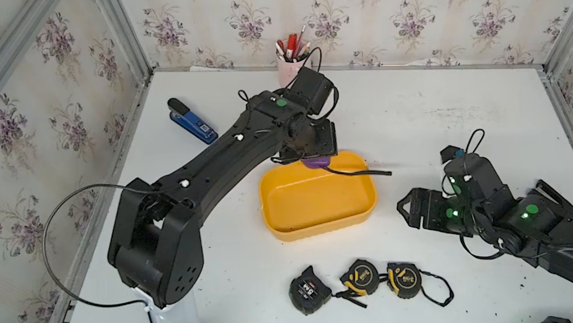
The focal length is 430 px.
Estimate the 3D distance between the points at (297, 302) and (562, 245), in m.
0.484
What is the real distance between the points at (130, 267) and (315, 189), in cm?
53.4
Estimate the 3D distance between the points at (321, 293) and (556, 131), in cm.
73.4
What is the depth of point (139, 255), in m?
0.483
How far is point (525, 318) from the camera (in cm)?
81.6
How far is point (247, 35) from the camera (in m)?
1.190
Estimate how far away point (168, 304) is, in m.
0.482
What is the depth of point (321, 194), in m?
0.971
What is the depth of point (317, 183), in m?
0.992
